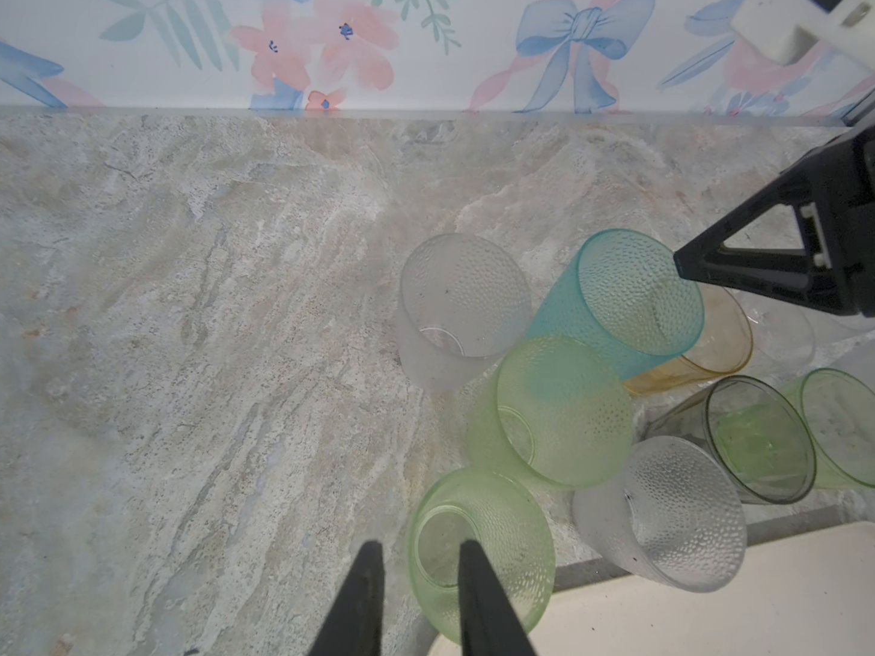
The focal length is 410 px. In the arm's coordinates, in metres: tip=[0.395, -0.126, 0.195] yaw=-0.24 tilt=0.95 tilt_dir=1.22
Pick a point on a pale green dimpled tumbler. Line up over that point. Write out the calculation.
Pale green dimpled tumbler: pixel (476, 519)
Going straight down, the gripper lands at: (377, 557)
Offset right in the image ≈ 0.064 m
Offset up in the image ≈ 0.020 m
Image right, in the arm's axes = (cos(yaw), sin(yaw)) = (cos(-0.24), sin(-0.24)) = (0.971, -0.238)
Image up, in the arm's axes = (-sin(yaw), cos(yaw)) = (0.238, 0.971)
Move = offset right * image right + offset up * image up = 0.064 * (0.971, -0.238) + 0.020 * (0.238, 0.971) = (0.067, 0.004) m
New position = tip + move = (0.395, -0.126) + (0.067, 0.004) = (0.462, -0.122) m
Length of the move = sqrt(0.067^2 + 0.004^2) = 0.067 m
Lined up before moving (within 0.02 m)? 0.067 >= 0.02, so no
